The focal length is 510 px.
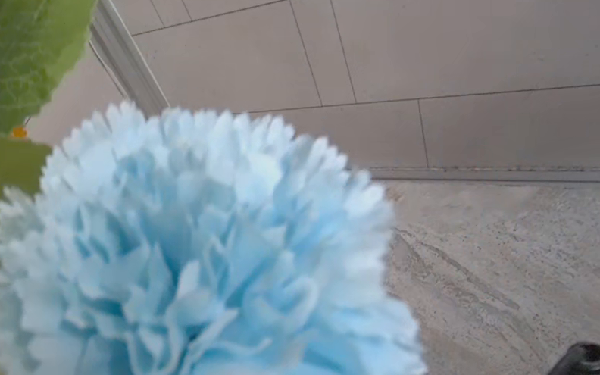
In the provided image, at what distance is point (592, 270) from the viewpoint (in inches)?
17.24

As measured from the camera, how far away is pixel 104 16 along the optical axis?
21.65 inches

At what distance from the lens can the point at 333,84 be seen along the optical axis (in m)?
0.556

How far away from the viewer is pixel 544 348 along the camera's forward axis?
0.408 metres

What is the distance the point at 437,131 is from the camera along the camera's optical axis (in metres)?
0.558

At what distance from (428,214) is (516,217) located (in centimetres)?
6.8

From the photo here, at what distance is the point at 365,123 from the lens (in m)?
0.579

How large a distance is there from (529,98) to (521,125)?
0.092 feet

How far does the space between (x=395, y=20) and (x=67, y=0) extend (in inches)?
15.78

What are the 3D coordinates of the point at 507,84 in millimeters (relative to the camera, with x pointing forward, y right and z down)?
(504, 170, -80)

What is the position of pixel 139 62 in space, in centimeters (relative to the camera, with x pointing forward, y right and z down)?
(59.2, -19.3, -13.8)

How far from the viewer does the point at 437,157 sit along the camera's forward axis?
58.0 cm

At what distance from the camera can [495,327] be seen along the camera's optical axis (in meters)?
0.426

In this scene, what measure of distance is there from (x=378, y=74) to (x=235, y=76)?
0.516 ft

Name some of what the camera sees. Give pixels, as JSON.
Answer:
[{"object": "pale blue carnation", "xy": [201, 323]}]
